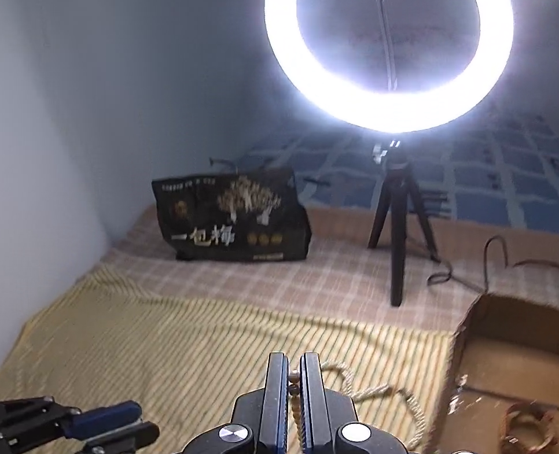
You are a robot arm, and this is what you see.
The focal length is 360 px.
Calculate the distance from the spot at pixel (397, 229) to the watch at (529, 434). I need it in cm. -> 28.4 cm
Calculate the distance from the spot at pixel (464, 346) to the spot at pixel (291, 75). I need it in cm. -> 35.5 cm
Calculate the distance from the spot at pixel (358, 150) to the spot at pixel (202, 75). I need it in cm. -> 45.9 cm
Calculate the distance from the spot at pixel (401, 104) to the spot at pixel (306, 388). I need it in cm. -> 34.1 cm
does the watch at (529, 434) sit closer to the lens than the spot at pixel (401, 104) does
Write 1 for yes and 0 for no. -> 1
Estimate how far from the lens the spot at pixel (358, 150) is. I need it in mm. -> 921 mm
